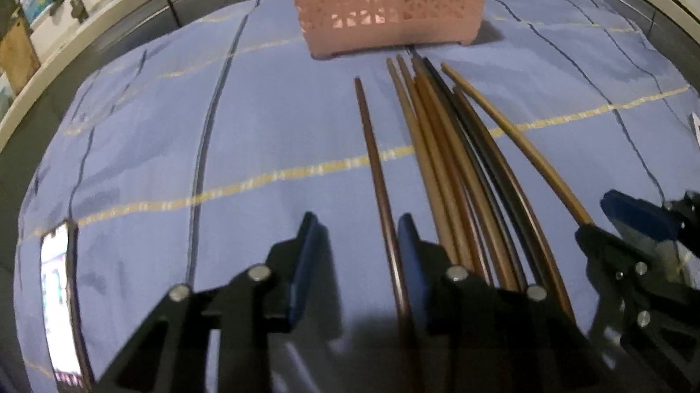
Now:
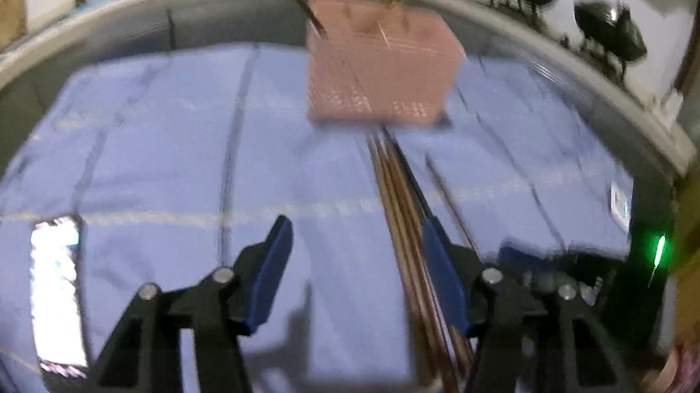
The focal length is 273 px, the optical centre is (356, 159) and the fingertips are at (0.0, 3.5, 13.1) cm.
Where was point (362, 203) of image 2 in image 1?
[382, 149]
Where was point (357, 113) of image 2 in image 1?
[370, 34]
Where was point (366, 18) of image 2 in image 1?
out of view
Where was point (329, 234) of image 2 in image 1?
[339, 195]
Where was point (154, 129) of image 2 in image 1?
[139, 109]
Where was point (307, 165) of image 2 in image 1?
[309, 108]
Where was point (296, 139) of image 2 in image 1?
[295, 78]
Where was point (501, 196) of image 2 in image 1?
[580, 121]
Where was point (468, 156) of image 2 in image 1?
[528, 71]
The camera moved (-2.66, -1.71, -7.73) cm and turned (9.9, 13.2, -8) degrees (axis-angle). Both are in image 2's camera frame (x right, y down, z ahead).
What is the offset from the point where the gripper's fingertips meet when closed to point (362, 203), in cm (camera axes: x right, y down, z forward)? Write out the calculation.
In image 1: (382, 149)
Lens distortion: small
With the camera's turn undone = (382, 149) rotated by (-9.9, -13.2, 8) degrees = (317, 196)
Shift in x = 317 − 362 = -45 px
Pixels from centre = 317 − 356 = -39 px
Depth = (focal length × move right − pixels from centre × move ahead) / shift = (273 × (-2.66) − (-39) × (-7.73)) / (-45) = (-726.18 − 301.47) / (-45) = -1027.65 / (-45) = 22.8 cm
Right of the camera = (x − centre x) × depth / focal length = (362 − 356) × 22.8 / 273 = 0.5 cm
Down from the camera = (y − centre y) × depth / focal length = (203 − 159) × 22.8 / 273 = 3.7 cm
From the fingertips = (right, down, depth) − fingertips = (0.5, 3.7, 22.8) − (0.0, 3.5, 13.1) = (0.5, 0.2, 9.7) cm
If I closed now, would that point be between the fingertips? no
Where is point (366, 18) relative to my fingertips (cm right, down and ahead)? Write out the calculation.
In image 1: out of view, so can't triangulate
Depth by eye ≈ 30.0 cm
Right of the camera ≈ 1.1 cm
Down from the camera ≈ -17.2 cm
From the fingertips = (right, down, depth) − fingertips = (1.1, -17.2, 30.0) − (0.0, 3.5, 13.1) = (1.1, -20.7, 16.9) cm
If I closed now, would that point be between the fingertips? no
